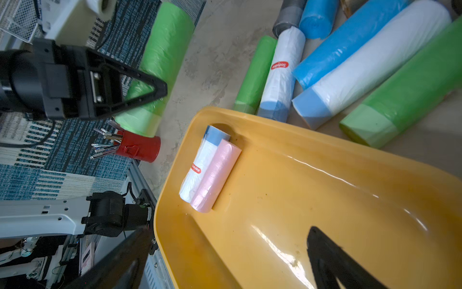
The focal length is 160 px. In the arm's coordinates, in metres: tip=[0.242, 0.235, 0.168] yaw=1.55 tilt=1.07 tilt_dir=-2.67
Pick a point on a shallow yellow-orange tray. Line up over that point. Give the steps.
Shallow yellow-orange tray: at (299, 200)
Spot straight below the gripper: (311, 228)
Gap right in the image ≈ -0.008 m
Gap up in the image ≈ 0.032 m
Image right, in the arm's axes = (cos(yaw), sin(yaw)) = (cos(1.55), sin(1.55)) = (0.021, 1.000)
Image up, in the arm's axes = (-sin(yaw), cos(yaw)) = (-1.000, 0.021)
Move = gap right × image right + gap up × image up = -0.008 × (0.021, 1.000) + 0.032 × (-1.000, 0.021) = (-0.032, -0.007) m
Goal = tip + move = (0.242, 0.235) + (-0.032, -0.007) = (0.210, 0.228) m
Length of the move = √((-0.032)² + (-0.007)²) = 0.033 m
Already lined up (within 0.02 m)? 0.033 ≥ 0.02, so no
